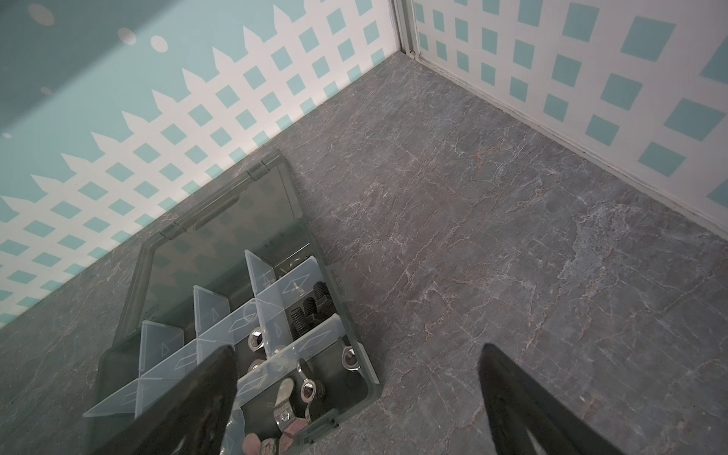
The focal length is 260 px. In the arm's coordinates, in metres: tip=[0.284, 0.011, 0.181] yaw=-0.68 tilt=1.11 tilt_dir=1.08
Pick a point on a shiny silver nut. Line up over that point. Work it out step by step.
Shiny silver nut: pixel (254, 343)
Going straight down, the gripper lands at: (424, 389)
Offset right in the image ≈ -0.185 m
Offset up in the image ≈ 0.047 m
Image right, in the arm's axes = (cos(yaw), sin(yaw)) = (cos(-0.68), sin(-0.68)) = (0.778, -0.629)
Image up, in the arm's axes = (-sin(yaw), cos(yaw)) = (0.629, 0.778)
Move = offset right * image right + offset up * image up = -0.185 * (0.778, -0.629) + 0.047 * (0.629, 0.778) = (-0.114, 0.153) m
Goal = tip + move = (0.284, 0.011) + (-0.114, 0.153) = (0.170, 0.164) m
Length of the move = sqrt((-0.114)^2 + 0.153^2) = 0.191 m
Lined up already (within 0.02 m)? 0.191 >= 0.02, so no
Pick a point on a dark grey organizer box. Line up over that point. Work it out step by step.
Dark grey organizer box: pixel (248, 217)
Going straight down, the gripper lands at: (424, 389)
Offset right in the image ≈ -0.248 m
Offset up in the image ≈ 0.233 m
Image right, in the arm's axes = (cos(yaw), sin(yaw)) = (cos(-0.68), sin(-0.68)) = (0.778, -0.629)
Image up, in the arm's axes = (-sin(yaw), cos(yaw)) = (0.629, 0.778)
Move = offset right * image right + offset up * image up = -0.248 * (0.778, -0.629) + 0.233 * (0.629, 0.778) = (-0.046, 0.337) m
Goal = tip + move = (0.284, 0.011) + (-0.046, 0.337) = (0.238, 0.348) m
Length of the move = sqrt((-0.046)^2 + 0.337^2) = 0.340 m
Lined up already (within 0.02 m)? 0.340 >= 0.02, so no
